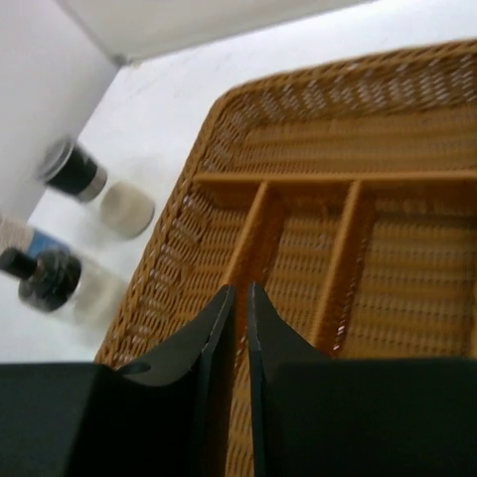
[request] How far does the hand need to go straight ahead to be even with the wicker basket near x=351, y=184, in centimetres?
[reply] 14.2 centimetres
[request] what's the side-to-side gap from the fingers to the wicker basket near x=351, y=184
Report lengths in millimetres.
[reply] 79 millimetres to the right
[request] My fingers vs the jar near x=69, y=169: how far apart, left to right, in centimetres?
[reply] 18.5 centimetres to the left
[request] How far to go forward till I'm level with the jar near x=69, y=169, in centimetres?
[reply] 23.5 centimetres
